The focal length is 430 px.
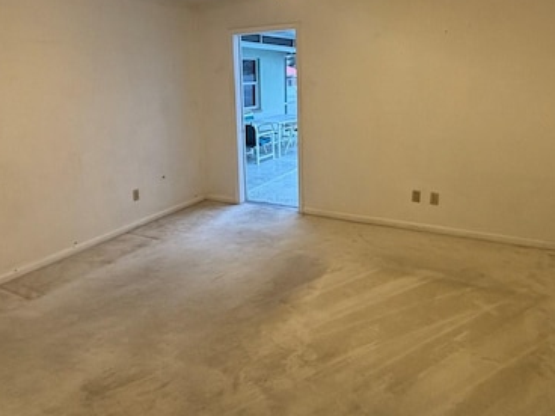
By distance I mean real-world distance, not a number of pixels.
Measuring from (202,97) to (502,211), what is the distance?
11.0ft

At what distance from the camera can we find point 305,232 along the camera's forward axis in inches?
165

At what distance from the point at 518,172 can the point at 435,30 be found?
139 cm

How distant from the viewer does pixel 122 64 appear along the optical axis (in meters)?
3.98

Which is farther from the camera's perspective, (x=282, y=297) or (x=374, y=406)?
(x=282, y=297)

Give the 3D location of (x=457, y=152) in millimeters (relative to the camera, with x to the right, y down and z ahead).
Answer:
(1602, -506, 3828)

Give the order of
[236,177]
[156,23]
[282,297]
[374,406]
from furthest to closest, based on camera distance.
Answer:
[236,177] > [156,23] > [282,297] > [374,406]

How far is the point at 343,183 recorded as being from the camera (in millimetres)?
4433

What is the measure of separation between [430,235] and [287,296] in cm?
171

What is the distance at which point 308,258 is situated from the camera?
11.9 ft

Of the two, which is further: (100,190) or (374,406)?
(100,190)

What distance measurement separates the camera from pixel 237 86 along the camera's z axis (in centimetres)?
479

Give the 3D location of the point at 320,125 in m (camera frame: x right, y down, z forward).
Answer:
(0.44, -0.86, 4.35)

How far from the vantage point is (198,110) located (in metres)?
5.04

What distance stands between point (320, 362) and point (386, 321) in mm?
570

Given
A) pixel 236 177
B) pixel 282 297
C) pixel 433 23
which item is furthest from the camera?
pixel 236 177

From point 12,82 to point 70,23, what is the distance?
2.35 feet

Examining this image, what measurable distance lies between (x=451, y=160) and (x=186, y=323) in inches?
104

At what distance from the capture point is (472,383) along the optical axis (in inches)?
87.9

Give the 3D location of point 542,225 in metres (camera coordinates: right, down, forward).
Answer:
(2.20, 0.12, 3.67)

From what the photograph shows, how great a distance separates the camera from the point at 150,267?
355cm

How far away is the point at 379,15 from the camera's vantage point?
3769 millimetres
